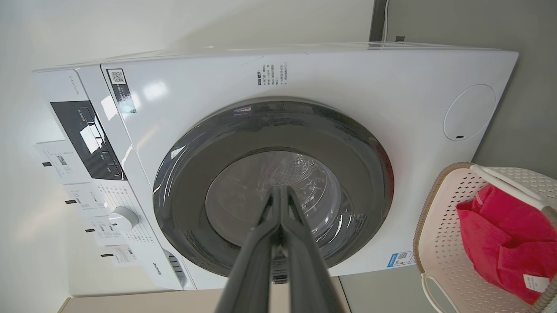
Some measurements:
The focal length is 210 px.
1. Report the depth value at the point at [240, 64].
Approximately 33.3 cm.
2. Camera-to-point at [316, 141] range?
Approximately 38.0 cm.
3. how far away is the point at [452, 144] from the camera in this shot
Approximately 45.6 cm.
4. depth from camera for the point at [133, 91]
Approximately 34.7 cm.
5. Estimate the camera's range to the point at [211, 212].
Approximately 47.8 cm.
